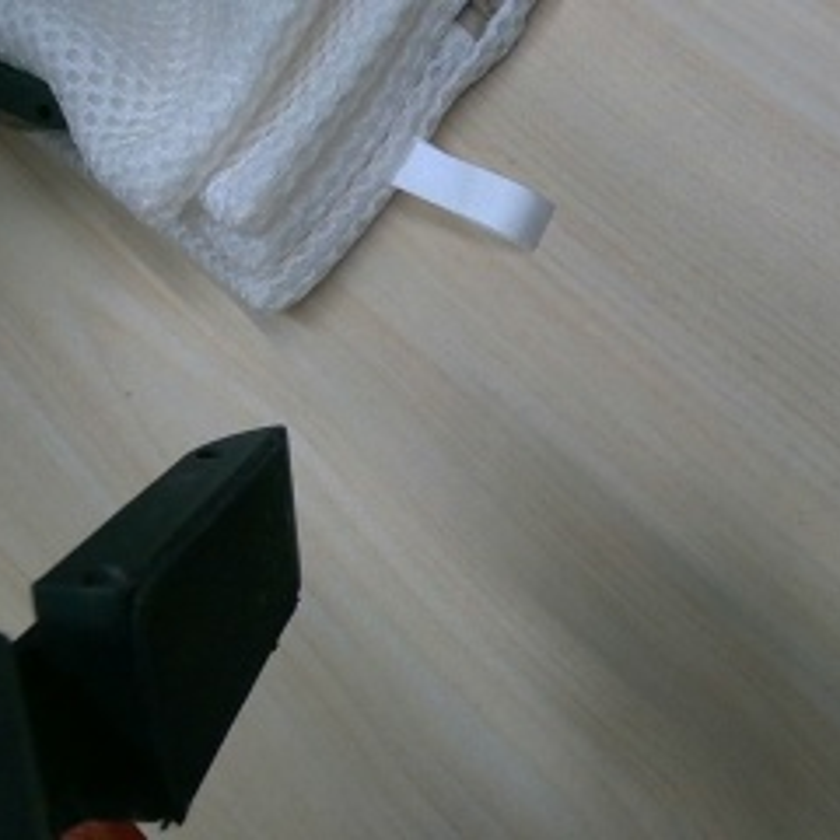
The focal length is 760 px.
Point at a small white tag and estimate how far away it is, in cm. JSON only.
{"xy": [481, 194], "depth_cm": 15.1}
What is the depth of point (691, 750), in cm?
13.5
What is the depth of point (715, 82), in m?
0.148
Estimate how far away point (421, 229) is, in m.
0.155
